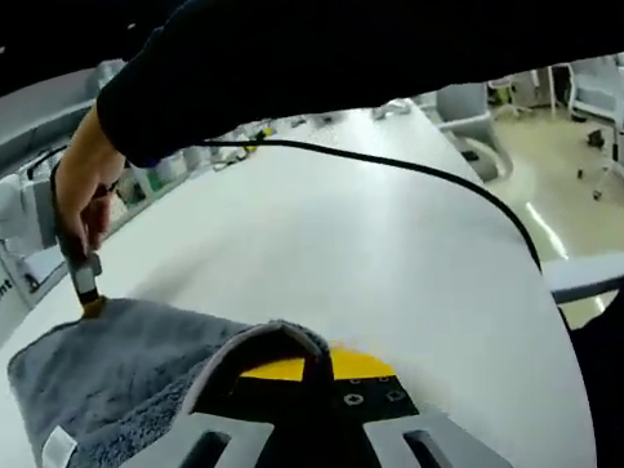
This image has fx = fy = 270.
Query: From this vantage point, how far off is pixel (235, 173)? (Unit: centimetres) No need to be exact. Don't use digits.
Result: Seventy-seven centimetres
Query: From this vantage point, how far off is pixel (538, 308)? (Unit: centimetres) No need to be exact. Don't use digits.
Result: Nine centimetres
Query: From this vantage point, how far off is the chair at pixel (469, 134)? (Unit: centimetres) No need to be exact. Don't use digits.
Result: Seventy centimetres
